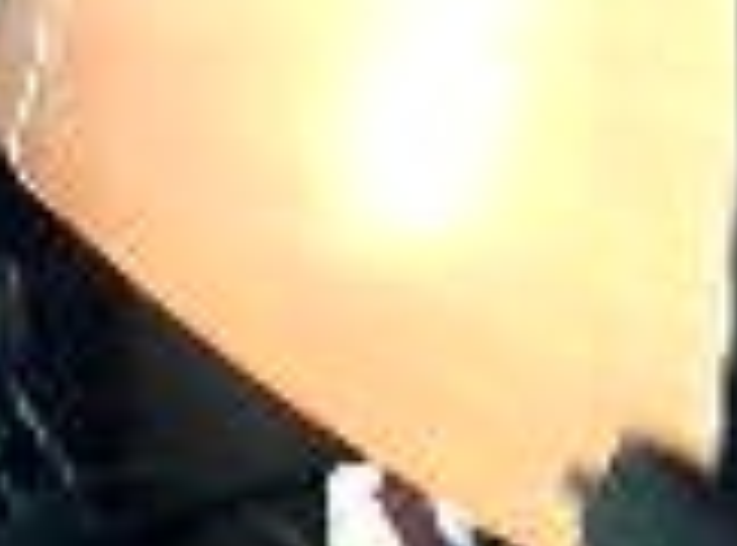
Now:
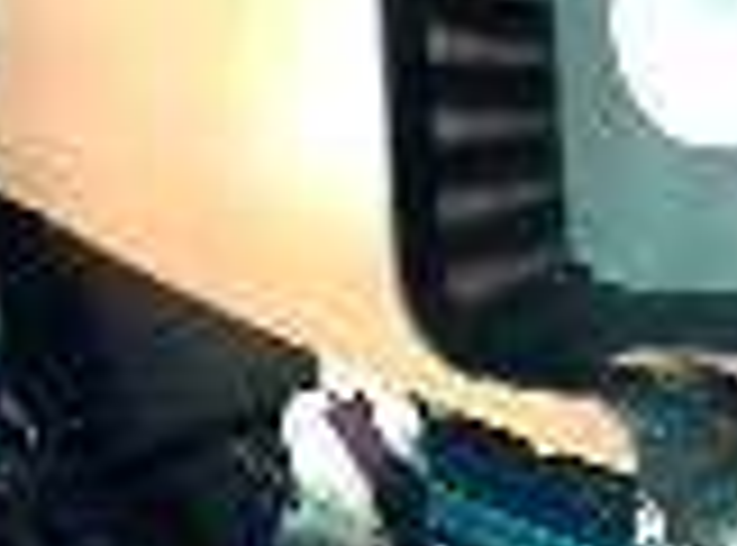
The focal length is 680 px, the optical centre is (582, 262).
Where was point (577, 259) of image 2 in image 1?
out of view
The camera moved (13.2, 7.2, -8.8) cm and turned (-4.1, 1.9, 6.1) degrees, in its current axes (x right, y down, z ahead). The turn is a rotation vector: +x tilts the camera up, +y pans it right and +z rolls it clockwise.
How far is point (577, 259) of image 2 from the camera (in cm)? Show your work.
Match in image 1: out of view, so can't triangulate
Depth ~ 41.8 cm
